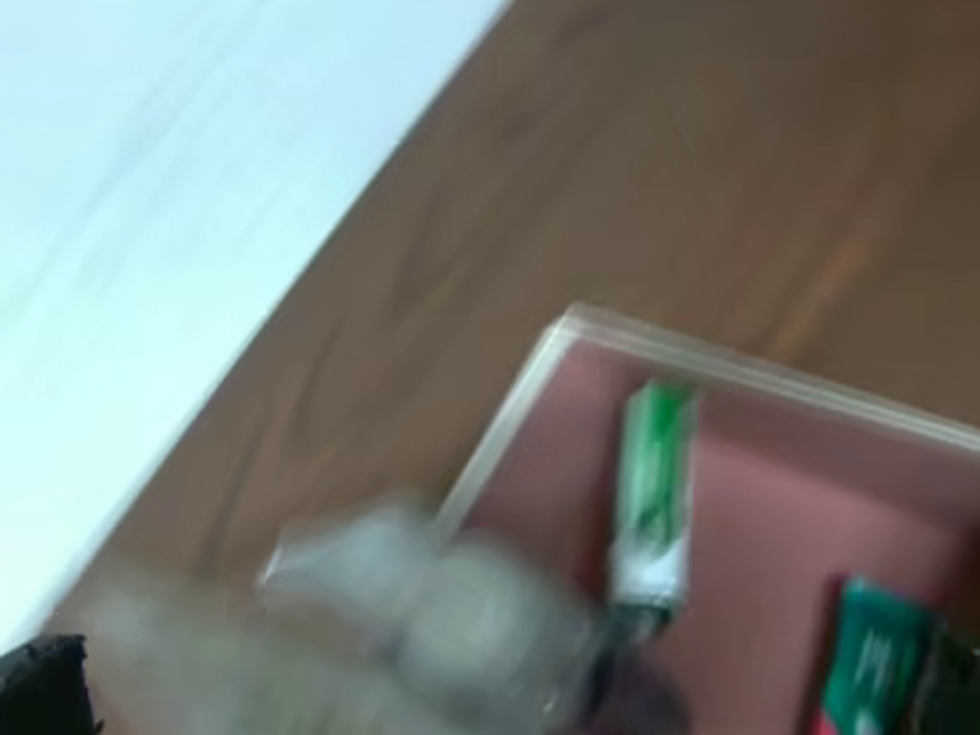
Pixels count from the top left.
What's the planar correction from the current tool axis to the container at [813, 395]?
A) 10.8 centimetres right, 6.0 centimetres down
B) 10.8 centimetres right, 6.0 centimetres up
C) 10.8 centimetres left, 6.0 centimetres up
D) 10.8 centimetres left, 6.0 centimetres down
A)

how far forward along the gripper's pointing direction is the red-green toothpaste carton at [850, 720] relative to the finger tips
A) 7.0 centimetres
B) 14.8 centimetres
B)

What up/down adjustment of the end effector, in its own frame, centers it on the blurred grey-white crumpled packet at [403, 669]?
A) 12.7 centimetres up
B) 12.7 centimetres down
B)

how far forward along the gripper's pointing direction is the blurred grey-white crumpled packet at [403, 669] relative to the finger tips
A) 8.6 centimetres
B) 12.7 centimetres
B)

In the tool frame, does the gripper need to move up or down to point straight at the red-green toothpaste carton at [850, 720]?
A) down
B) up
A)

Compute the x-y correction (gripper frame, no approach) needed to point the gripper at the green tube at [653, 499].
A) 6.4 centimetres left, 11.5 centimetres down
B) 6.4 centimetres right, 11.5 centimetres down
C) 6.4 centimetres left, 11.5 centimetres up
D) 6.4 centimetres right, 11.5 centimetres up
B)

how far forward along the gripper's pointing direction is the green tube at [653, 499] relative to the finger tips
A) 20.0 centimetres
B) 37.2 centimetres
A)

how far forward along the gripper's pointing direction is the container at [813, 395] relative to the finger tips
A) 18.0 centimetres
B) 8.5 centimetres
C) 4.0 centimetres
A)

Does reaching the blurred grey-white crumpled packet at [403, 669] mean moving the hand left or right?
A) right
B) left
B)

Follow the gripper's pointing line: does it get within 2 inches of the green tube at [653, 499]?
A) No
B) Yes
A)

